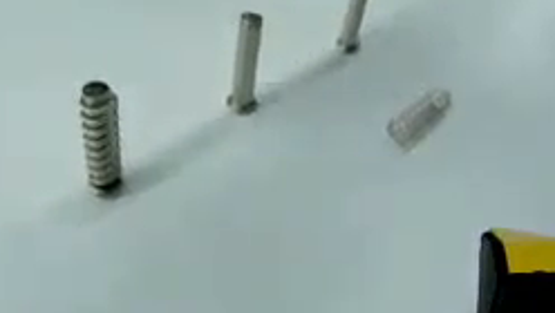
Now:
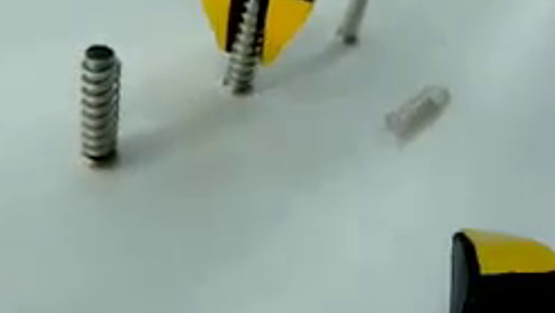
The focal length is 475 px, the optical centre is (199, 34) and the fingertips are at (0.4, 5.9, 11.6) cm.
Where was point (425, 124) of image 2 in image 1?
[427, 129]
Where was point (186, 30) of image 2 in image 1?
[186, 51]
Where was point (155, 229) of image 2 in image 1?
[161, 253]
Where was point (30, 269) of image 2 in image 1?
[40, 297]
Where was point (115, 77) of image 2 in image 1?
[113, 110]
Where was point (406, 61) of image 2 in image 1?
[407, 65]
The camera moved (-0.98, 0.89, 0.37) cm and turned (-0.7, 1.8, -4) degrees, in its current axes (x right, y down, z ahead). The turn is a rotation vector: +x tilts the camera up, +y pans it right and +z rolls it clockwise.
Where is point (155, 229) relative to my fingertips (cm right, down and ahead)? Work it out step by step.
Same point in image 1: (161, 253)
Lens distortion: large, but it mostly cancels out here
With the camera's turn undone = (161, 253) rotated by (0.7, -1.8, 4) degrees = (131, 243)
Shift in x = 131 - 155 = -24 px
Pixels from centre = 131 - 199 = -68 px
Depth = (focal length × move right - pixels from centre × move ahead) / shift = (475 × (-0.98) - (-68) × 0.37) / (-24) = (-465.5 - (-25.16)) / (-24) = -440.34 / (-24) = 18.3 cm
Right of the camera ≈ -1.8 cm
Down from the camera ≈ 8.1 cm
From the fingertips = (right, down, depth) - fingertips = (-1.8, 8.1, 18.3) - (0.4, 5.9, 11.6) = (-2.2, 2.2, 6.7) cm
Between the fingers? no
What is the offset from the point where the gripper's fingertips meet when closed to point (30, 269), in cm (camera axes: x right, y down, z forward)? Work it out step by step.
Same point in image 1: (40, 297)
Lens distortion: too large to triangulate
Depth ≈ 15.2 cm
Right of the camera ≈ -6.2 cm
Down from the camera ≈ 8.7 cm
From the fingertips = (right, down, depth) - fingertips = (-6.2, 8.7, 15.2) - (0.4, 5.9, 11.6) = (-6.6, 2.8, 3.6) cm
Between the fingers? no
